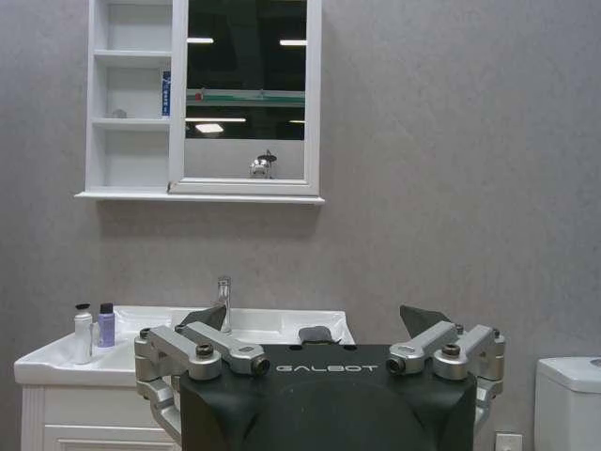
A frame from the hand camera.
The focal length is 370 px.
The depth of the point at column 240, row 39 is 1.17 meters.
The depth of the point at column 393, row 318 is 1.27 meters.
The depth of the point at column 282, row 122 is 1.18 meters.
The depth of the point at column 504, row 74 is 1.26 meters.
The depth of the point at column 470, row 311 is 1.26 meters.
The depth of the point at column 397, row 110 is 1.26 meters.
The distance between the camera and the point at column 567, row 251 comes out to 1.26 meters.
